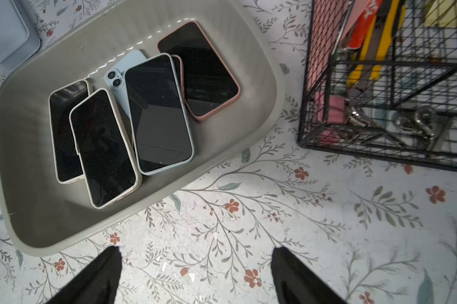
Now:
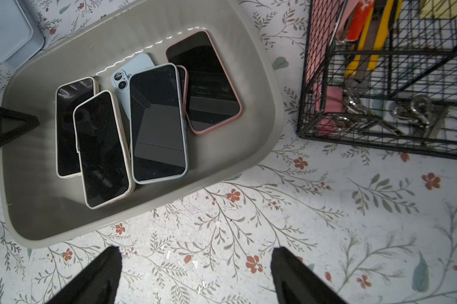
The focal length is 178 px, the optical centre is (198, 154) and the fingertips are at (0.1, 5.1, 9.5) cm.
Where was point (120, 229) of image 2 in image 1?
[114, 239]
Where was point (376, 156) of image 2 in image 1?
[379, 167]
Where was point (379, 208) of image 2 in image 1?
[382, 222]
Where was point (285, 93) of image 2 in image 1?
[286, 101]
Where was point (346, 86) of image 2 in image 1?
[349, 95]
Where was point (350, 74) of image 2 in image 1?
[352, 83]
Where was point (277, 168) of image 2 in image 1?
[277, 178]
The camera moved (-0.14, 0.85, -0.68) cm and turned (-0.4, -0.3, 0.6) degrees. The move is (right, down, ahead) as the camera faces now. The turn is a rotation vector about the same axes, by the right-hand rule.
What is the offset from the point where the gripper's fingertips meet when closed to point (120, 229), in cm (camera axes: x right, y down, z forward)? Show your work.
Match in image 1: (114, 239)
Lens distortion: small
Corrected for the turn = (114, 239) rotated by (0.4, 0.3, -0.6) degrees = (116, 238)
Shift in y = 238 - 229 = 9 px, too small to triangulate
Depth by eye: about 24.9 cm
Right of the camera: about -10.8 cm
Down from the camera: about 9.8 cm
Offset = (right, down, depth) - fingertips = (-10.8, 9.8, 24.9) - (0.1, 5.1, 9.5) = (-10.9, 4.7, 15.4) cm
Is that point where the fingertips would close? no
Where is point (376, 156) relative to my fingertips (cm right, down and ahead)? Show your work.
Match in image 1: (379, 167)
Lens distortion: small
Corrected for the turn = (379, 167) rotated by (0.4, 0.3, -0.6) degrees = (381, 164)
Shift in y = 164 - 156 = 8 px, too small to triangulate
Depth by eye: about 20.9 cm
Right of the camera: about 21.1 cm
Down from the camera: about 0.2 cm
Offset = (right, down, depth) - fingertips = (21.1, 0.2, 20.9) - (0.1, 5.1, 9.5) = (21.0, -4.9, 11.4) cm
Is that point where the fingertips would close? no
